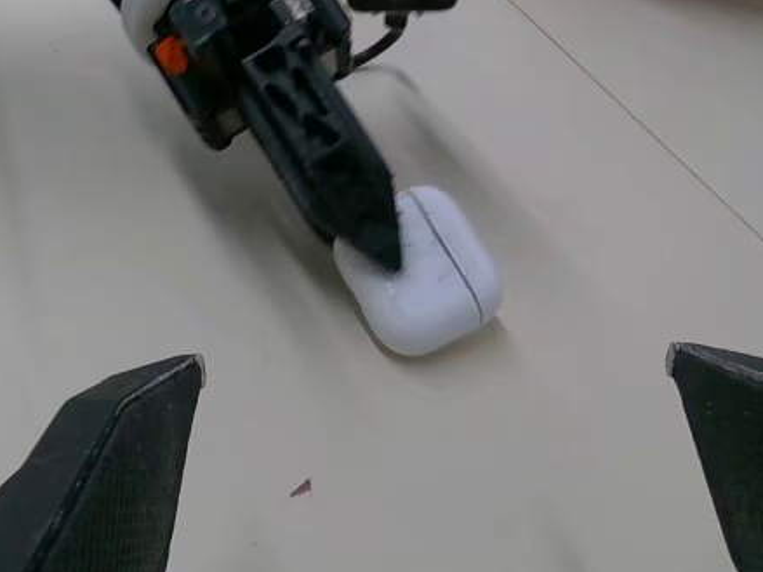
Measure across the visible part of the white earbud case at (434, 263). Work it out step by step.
Real size ≈ 4.7 cm
Opposite edges: (359, 305), (479, 239)
Size in the image = √((479 - 359)² + (305 - 239)²) = 137 px
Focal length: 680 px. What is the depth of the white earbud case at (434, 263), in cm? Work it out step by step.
Depth = focal length · real size / size in the image = 680 · 4.7 / 137 = 23.3 cm
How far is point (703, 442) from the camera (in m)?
0.095
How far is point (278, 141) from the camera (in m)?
0.215
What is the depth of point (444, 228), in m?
0.231
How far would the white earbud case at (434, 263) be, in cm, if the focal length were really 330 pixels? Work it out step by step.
Depth = focal length · real size / size in the image = 330 · 4.7 / 137 = 11.3 cm
